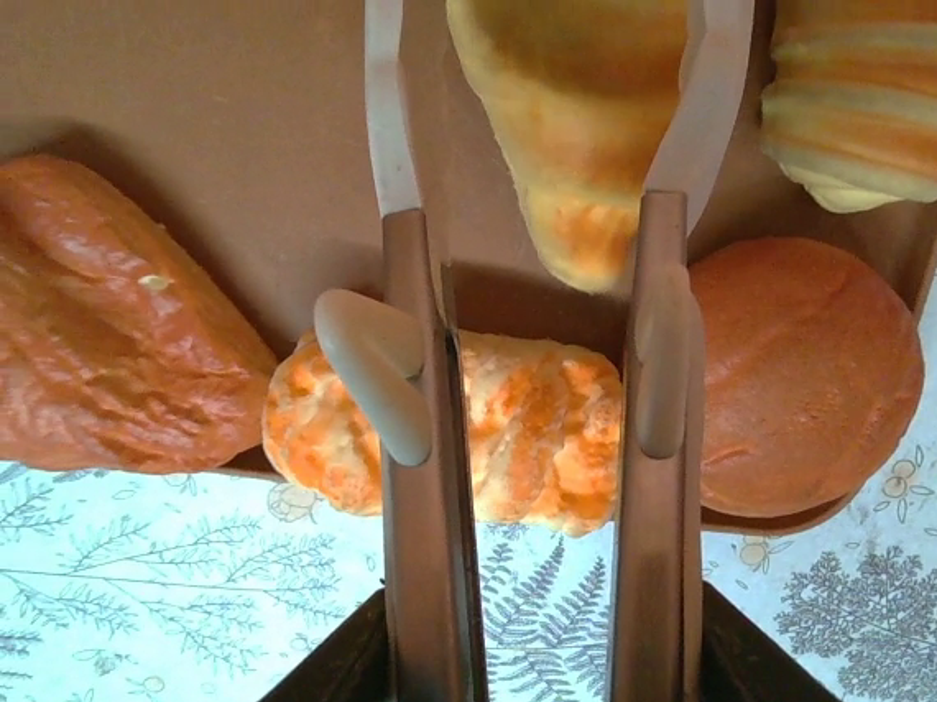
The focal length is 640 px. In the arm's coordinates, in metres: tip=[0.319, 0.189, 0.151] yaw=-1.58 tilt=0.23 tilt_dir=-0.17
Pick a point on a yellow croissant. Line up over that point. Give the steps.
Yellow croissant: pixel (567, 115)
Where the gripper would land: (526, 435)
Error right in the image ≈ 0.011 m
Error up in the image ≈ 0.083 m
Image right, in the arm's axes = (cos(yaw), sin(yaw)) = (cos(-1.58), sin(-1.58)) = (-0.009, -1.000)
Image up, in the arm's axes = (-sin(yaw), cos(yaw)) = (1.000, -0.009)
Move = error right × image right + error up × image up = 0.011 × (-0.009, -1.000) + 0.083 × (1.000, -0.009) = (0.083, -0.012) m
New position = tip + move = (0.319, 0.189) + (0.083, -0.012) = (0.402, 0.177) m
Length of the move = √(0.083² + (-0.012)²) = 0.084 m
Lined up to begin with (within 0.02 m)? 0.084 ≥ 0.02, so no
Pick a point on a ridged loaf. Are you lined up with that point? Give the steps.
Ridged loaf: pixel (885, 96)
Where the gripper would land: (526, 435)
Error right in the image ≈ 0.098 m
Error up in the image ≈ 0.090 m
Image right, in the arm's axes = (cos(yaw), sin(yaw)) = (cos(-1.58), sin(-1.58)) = (-0.009, -1.000)
Image up, in the arm's axes = (-sin(yaw), cos(yaw)) = (1.000, -0.009)
Move = error right × image right + error up × image up = 0.098 × (-0.009, -1.000) + 0.090 × (1.000, -0.009) = (0.089, -0.099) m
New position = tip + move = (0.319, 0.189) + (0.089, -0.099) = (0.408, 0.090) m
Length of the move = √(0.089² + (-0.099)²) = 0.133 m
Lined up (within 0.02 m)? 0.133 ≥ 0.02, so no
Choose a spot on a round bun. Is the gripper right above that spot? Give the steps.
Round bun: pixel (806, 370)
Where the gripper would land: (526, 435)
Error right in the image ≈ 0.081 m
Error up in the image ≈ 0.017 m
Image right, in the arm's axes = (cos(yaw), sin(yaw)) = (cos(-1.58), sin(-1.58)) = (-0.009, -1.000)
Image up, in the arm's axes = (-sin(yaw), cos(yaw)) = (1.000, -0.009)
Move = error right × image right + error up × image up = 0.081 × (-0.009, -1.000) + 0.017 × (1.000, -0.009) = (0.016, -0.081) m
New position = tip + move = (0.319, 0.189) + (0.016, -0.081) = (0.335, 0.108) m
Length of the move = √(0.016² + (-0.081)²) = 0.083 m
Lined up (within 0.02 m)? 0.083 ≥ 0.02, so no
